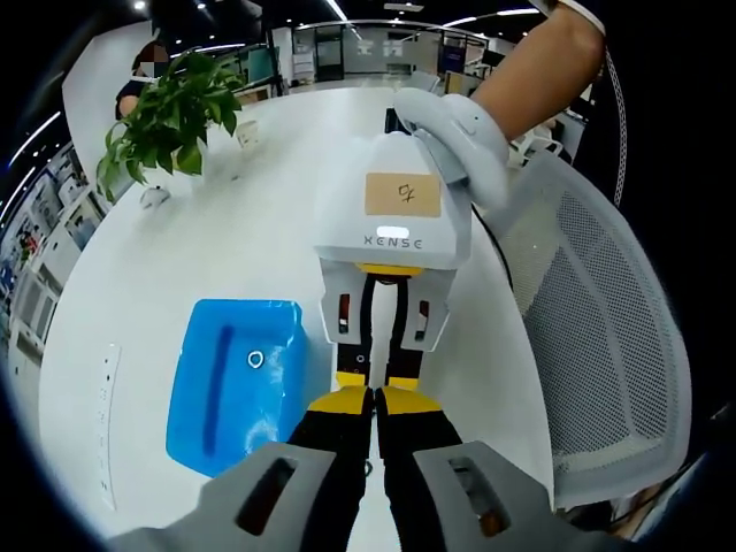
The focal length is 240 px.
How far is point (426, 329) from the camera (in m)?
0.15
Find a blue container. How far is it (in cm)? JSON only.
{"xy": [231, 407], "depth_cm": 18.8}
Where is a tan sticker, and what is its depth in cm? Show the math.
Position in the image: (399, 194)
Edge pixels: (366, 193), (440, 196)
Size in the image = sqrt((440 - 366)^2 + (196 - 193)^2) = 74 px
True size ≈ 2.7 cm
Depth = focal length * true size / size in the image = 240 * 2.7 / 74 = 8.8 cm
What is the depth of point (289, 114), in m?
0.79
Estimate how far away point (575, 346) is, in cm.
21.6
